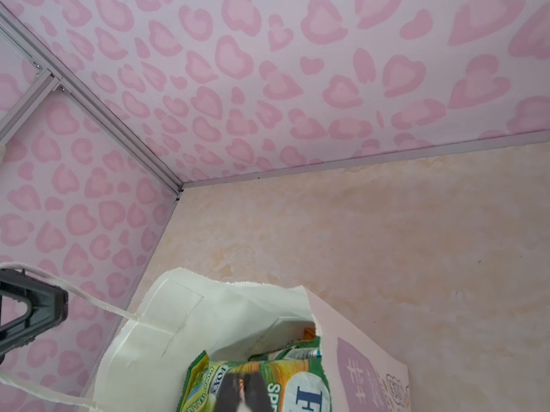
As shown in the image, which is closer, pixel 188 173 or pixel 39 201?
pixel 39 201

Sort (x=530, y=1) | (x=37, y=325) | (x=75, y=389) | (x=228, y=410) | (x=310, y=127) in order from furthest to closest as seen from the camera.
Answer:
1. (x=75, y=389)
2. (x=310, y=127)
3. (x=530, y=1)
4. (x=37, y=325)
5. (x=228, y=410)

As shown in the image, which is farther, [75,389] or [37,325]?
[75,389]

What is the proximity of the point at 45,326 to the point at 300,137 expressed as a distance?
538mm

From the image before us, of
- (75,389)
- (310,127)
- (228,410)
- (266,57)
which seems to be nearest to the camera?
(228,410)

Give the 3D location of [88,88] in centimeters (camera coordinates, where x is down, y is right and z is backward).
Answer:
(-26.1, -44.3, -68.0)

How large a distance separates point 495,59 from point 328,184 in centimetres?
27.9

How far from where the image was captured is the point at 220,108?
61.7 centimetres

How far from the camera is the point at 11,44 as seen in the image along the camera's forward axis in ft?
1.899

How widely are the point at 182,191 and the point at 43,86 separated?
41.4 cm

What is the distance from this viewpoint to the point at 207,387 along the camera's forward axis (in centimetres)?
27.0

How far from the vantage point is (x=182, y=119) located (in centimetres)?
67.9

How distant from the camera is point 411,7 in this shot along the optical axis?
1.316 ft

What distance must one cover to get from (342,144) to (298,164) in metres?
0.114

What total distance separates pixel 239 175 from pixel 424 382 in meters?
0.553

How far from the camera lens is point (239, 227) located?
64.3 cm

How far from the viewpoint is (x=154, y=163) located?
32.68 inches

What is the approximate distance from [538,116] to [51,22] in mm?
835

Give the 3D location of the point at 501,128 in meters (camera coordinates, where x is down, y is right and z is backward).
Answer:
(-0.106, 0.328, -0.493)

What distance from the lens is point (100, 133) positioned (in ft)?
2.394

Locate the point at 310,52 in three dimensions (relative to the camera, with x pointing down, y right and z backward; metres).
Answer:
(-0.218, 0.050, -0.480)

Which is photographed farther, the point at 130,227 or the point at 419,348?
the point at 130,227

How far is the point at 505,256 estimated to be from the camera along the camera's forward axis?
1.289ft
